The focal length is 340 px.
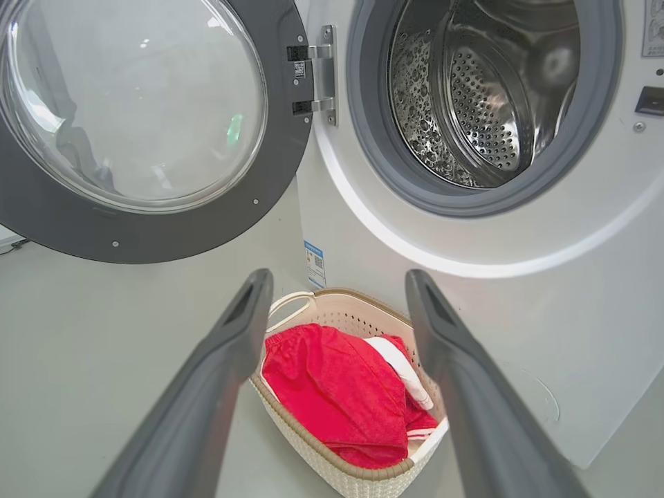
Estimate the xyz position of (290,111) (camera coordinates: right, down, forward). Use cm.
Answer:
(-6.0, -19.6, 49.8)

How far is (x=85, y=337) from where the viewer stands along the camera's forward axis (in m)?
0.68

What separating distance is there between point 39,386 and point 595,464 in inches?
35.84

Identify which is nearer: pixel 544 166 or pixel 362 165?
pixel 544 166

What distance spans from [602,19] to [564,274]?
222 mm

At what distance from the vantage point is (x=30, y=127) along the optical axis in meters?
0.34

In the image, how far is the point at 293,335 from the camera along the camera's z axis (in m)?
0.49

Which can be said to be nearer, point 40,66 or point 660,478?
point 40,66

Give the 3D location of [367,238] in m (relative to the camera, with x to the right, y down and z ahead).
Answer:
(0.057, -0.017, 0.555)

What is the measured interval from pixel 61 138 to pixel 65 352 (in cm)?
50.6

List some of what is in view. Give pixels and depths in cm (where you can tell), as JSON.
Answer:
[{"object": "black-ringed round glass door", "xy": [78, 232]}, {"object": "steel drum", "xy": [479, 103], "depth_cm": 72.4}]

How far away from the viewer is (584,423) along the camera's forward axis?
0.40 metres

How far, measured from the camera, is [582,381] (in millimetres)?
377

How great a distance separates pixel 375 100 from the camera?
50.7 cm

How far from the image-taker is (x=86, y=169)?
374mm

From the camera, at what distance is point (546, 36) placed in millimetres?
593

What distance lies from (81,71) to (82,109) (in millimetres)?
35

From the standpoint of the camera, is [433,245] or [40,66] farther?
[433,245]
